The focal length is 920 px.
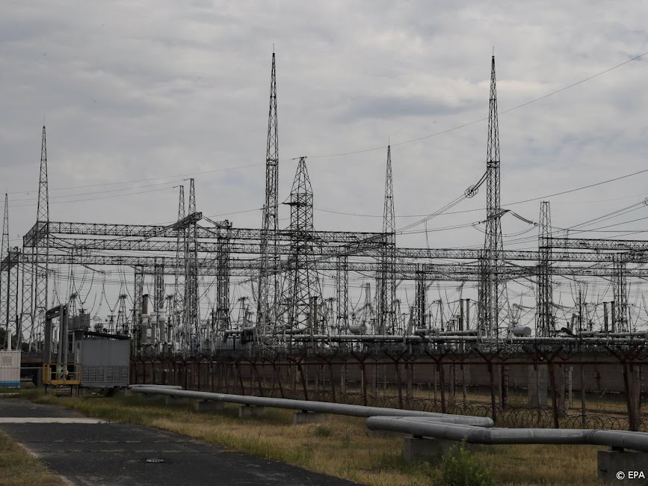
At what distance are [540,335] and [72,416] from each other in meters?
52.9

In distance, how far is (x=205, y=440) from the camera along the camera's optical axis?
851 inches

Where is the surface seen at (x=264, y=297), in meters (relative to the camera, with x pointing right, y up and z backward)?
(-3.75, -3.45, -58.07)

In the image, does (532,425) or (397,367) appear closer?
(532,425)

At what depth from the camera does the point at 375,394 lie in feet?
99.3

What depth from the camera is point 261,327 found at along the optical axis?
63.7 metres

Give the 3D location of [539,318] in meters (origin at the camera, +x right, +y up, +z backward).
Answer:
(18.00, -6.35, -76.90)

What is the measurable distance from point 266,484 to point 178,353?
59.8 m

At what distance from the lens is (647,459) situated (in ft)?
47.3

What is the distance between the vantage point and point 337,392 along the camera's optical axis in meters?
37.9

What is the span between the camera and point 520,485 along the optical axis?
46.5 ft

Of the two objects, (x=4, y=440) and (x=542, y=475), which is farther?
(x=4, y=440)

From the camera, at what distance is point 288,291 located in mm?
60886

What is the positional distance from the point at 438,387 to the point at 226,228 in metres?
31.8

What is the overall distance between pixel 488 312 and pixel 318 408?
114 ft

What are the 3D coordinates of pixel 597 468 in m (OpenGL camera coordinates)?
(4.58, -3.77, -15.36)

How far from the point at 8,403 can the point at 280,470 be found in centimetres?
2672

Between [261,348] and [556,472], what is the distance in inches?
1675

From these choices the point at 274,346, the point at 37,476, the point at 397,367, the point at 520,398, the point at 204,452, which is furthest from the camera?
the point at 274,346

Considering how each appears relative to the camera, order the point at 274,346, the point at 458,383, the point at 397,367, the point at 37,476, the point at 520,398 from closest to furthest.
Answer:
the point at 37,476 < the point at 397,367 < the point at 520,398 < the point at 458,383 < the point at 274,346

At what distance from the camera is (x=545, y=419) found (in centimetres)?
2345

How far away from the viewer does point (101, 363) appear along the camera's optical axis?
4439 cm

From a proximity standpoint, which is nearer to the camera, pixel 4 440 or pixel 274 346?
pixel 4 440
